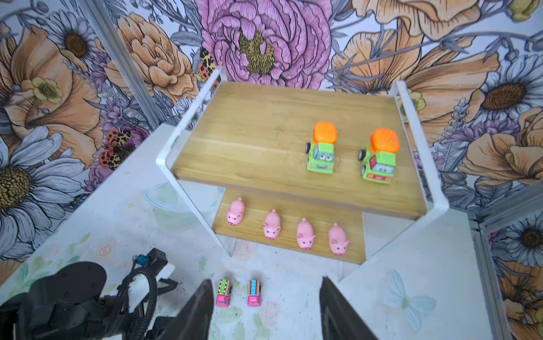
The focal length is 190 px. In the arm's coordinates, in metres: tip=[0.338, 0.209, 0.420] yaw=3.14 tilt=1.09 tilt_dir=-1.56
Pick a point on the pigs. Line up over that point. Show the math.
Pigs: pixel (271, 227)
Going straight down, the gripper lands at: (269, 317)
Offset right in the picture ≈ 0.007 m
Offset up in the picture ≈ 0.121 m
Picture right, in the arm's axes = (cos(yaw), sin(yaw)) = (cos(3.14), sin(3.14)) = (-1.000, 0.002)
Picture up, in the arm's axes = (-sin(yaw), cos(yaw)) = (-0.002, -1.000)
Move = offset right × picture right + offset up × picture up = 0.007 × (-1.000, 0.002) + 0.121 × (-0.002, -1.000) = (-0.007, -0.121) m
New position = tip + move = (0.338, 0.209) + (-0.007, -0.121) = (0.331, 0.088) m
Length of the move = √((-0.007)² + (-0.121)²) = 0.121 m
Lined up to begin with (within 0.02 m)? 0.121 ≥ 0.02, so no
